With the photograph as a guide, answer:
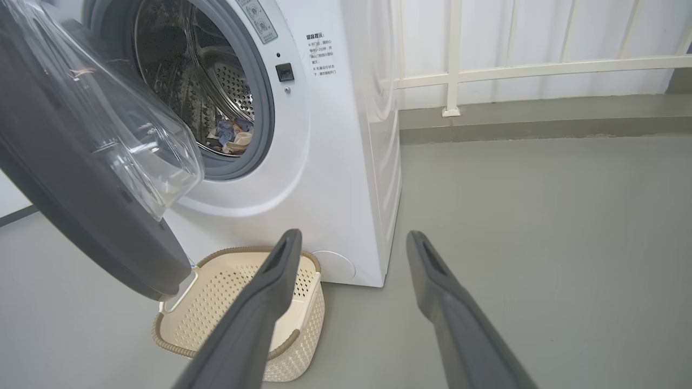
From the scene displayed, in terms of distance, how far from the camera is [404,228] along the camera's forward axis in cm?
67.5

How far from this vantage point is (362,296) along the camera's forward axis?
0.541 m

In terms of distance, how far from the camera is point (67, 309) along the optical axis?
26.62 inches

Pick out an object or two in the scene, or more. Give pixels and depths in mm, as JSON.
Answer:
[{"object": "basket", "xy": [237, 252], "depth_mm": 549}, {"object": "washing machine", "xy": [335, 161], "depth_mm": 386}, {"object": "clothes", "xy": [230, 134], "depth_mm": 580}, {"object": "white railing", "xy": [454, 71], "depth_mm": 965}]

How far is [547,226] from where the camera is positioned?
0.602 meters

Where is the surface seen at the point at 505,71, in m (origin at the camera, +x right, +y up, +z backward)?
(0.573, 0.437, -0.937)

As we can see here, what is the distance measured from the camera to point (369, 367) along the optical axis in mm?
426

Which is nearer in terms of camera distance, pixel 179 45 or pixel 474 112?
pixel 179 45

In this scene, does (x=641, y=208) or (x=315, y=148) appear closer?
(x=315, y=148)

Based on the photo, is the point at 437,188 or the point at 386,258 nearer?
the point at 386,258

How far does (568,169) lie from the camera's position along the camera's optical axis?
0.758 metres

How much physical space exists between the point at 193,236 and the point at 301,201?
0.318 meters

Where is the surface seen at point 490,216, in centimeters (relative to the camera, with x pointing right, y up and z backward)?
(36.4, -6.0, -66.4)

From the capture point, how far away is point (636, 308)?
41.5 cm

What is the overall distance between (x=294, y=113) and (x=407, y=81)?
0.776 meters

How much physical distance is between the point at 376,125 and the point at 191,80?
1.597ft

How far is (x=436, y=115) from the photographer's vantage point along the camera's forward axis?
3.503ft

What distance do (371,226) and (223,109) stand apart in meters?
0.494
